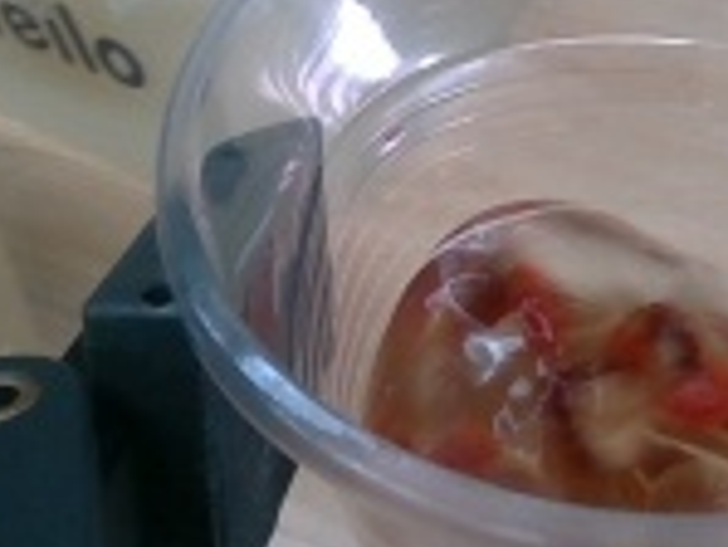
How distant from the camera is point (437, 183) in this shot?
13.6cm

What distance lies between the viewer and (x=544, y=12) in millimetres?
125

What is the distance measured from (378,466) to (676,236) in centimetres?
9.0

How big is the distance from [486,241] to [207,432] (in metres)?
0.073

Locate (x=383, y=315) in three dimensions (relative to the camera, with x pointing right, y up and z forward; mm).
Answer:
(3, -5, 135)

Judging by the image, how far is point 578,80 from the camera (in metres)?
0.131

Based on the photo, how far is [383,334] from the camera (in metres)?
0.135

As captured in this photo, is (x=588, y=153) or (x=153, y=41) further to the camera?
(x=153, y=41)

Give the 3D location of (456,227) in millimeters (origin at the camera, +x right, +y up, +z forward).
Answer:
(13, 6, 142)

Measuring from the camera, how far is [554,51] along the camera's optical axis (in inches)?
5.06

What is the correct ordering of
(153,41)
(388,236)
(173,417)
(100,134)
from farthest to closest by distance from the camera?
(100,134) → (153,41) → (388,236) → (173,417)

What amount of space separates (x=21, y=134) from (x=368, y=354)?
0.725 ft

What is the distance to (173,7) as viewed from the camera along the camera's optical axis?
0.235 m

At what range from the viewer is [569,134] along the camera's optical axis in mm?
137

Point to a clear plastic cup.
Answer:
(671, 305)

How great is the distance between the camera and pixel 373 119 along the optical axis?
0.390ft

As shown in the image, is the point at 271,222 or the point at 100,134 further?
the point at 100,134
